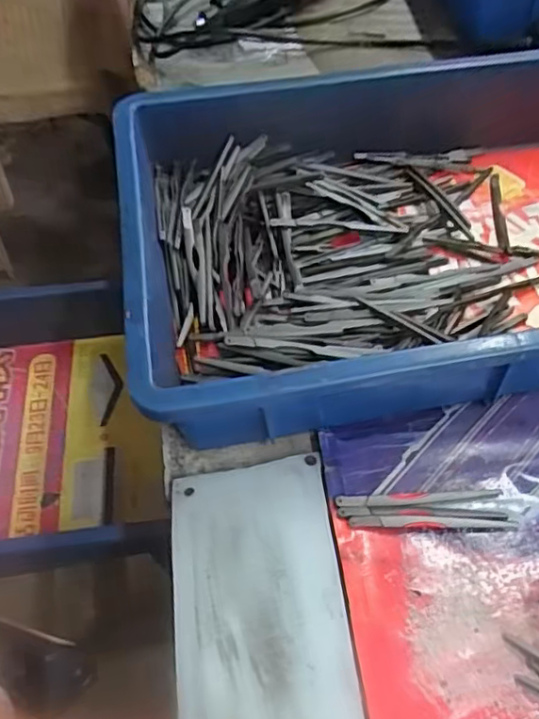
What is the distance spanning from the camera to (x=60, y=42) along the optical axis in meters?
1.320

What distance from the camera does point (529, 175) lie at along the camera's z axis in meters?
0.524

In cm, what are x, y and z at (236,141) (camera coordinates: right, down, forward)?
(-2.1, -16.4, 51.6)

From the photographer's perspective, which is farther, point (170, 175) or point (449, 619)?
point (170, 175)

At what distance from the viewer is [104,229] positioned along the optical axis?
166.1 cm

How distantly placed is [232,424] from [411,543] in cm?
13.9

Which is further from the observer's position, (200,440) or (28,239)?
(28,239)

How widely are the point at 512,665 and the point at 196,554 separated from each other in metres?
0.187

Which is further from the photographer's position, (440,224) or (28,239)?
(28,239)

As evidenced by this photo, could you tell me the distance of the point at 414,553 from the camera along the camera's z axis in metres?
0.334

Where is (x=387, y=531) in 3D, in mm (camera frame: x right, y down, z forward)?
(71, 104, 343)

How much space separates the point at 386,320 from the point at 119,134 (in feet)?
0.740

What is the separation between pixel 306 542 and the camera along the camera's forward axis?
0.339 metres

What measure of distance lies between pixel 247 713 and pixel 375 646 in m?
0.075

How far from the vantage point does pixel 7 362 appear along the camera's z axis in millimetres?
697

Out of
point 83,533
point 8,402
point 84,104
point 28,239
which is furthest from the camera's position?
point 28,239

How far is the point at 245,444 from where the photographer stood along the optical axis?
1.289ft

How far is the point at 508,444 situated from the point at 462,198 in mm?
231

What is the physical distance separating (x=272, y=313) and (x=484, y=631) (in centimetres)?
25.5

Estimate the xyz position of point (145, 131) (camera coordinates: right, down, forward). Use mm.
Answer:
(-89, -167, 516)

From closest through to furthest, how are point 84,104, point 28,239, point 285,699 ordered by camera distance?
1. point 285,699
2. point 84,104
3. point 28,239

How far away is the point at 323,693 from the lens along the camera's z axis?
28.8cm

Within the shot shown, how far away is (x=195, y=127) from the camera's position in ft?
1.690
